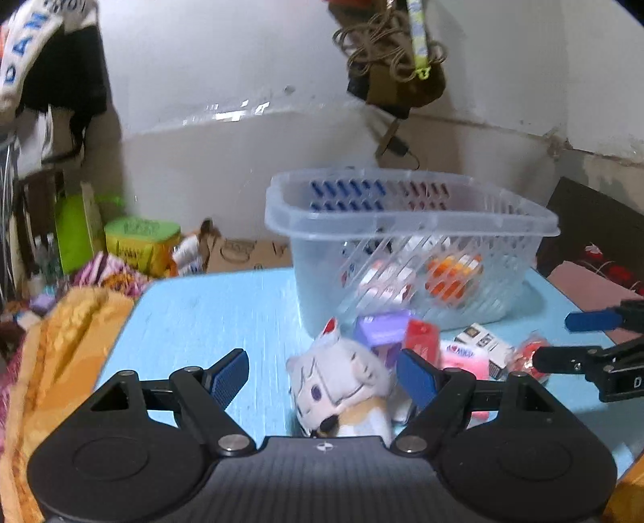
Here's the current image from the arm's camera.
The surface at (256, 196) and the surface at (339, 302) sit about 830 millimeters from each other.
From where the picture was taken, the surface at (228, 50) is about 706 millimeters away.
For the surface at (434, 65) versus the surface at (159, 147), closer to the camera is the surface at (434, 65).
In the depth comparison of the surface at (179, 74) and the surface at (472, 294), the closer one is the surface at (472, 294).
